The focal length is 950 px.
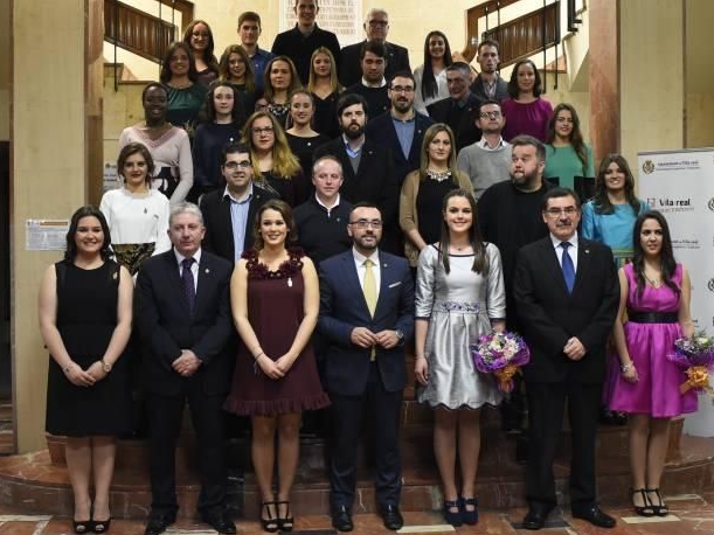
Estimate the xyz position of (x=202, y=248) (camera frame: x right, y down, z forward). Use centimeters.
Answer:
(-83, -10, 510)

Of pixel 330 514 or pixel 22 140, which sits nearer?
pixel 330 514

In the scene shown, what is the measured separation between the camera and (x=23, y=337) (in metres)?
6.19

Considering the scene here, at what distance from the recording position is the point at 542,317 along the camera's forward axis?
181 inches

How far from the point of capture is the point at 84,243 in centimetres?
455

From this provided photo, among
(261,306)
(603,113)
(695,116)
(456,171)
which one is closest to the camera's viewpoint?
(261,306)

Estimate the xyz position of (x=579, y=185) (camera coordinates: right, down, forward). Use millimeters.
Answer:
(1354, -502, 5772)

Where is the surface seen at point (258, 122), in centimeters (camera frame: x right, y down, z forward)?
(-55, -82, 533)

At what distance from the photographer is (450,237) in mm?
4719

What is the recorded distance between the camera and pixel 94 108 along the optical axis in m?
6.43

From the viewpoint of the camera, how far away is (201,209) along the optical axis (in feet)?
17.0

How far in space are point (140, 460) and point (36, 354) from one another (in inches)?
56.6

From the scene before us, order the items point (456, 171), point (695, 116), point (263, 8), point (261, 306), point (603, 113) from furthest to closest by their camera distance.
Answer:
point (263, 8) → point (695, 116) → point (603, 113) → point (456, 171) → point (261, 306)

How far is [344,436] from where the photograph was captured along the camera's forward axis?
15.2ft

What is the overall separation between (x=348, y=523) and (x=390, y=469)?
34 cm

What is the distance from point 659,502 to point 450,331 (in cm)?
145

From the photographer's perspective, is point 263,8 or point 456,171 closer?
point 456,171

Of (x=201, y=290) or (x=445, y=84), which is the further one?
(x=445, y=84)

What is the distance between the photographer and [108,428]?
4547mm

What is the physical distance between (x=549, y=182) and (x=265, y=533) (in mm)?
2569

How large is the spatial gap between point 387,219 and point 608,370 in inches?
61.0

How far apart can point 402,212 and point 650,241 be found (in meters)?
1.39

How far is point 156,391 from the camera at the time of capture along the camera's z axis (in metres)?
4.56
